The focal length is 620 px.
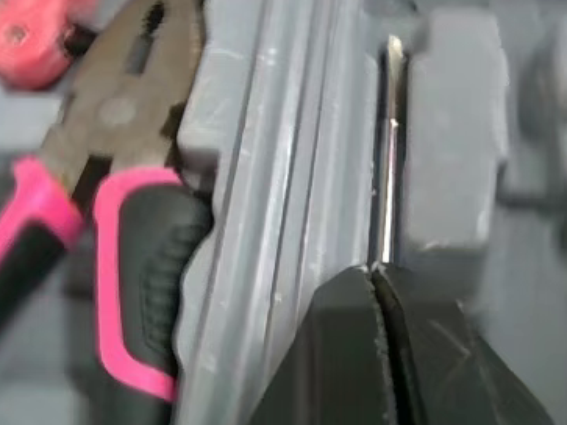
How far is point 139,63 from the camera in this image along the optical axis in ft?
0.450

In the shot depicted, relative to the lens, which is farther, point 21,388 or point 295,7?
point 295,7

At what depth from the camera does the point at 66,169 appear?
4.67 inches

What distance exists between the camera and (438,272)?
4.19 inches

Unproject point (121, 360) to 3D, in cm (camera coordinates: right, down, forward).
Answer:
(-2.5, 2.3, 9.7)

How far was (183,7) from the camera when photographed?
0.467ft

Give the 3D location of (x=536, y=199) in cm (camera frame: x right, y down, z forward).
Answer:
(5.0, -0.3, 11.8)

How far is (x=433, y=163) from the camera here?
11.5 centimetres

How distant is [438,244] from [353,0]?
6.4cm

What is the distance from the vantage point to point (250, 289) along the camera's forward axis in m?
0.099

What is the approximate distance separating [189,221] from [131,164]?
0.017 meters

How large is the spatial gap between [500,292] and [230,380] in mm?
52

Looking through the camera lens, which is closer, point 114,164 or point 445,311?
point 445,311

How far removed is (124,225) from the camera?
0.108 m

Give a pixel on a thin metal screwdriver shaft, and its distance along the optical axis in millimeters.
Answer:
(389,160), 118 millimeters

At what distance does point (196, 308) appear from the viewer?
0.101 m

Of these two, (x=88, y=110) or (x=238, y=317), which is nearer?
(x=238, y=317)
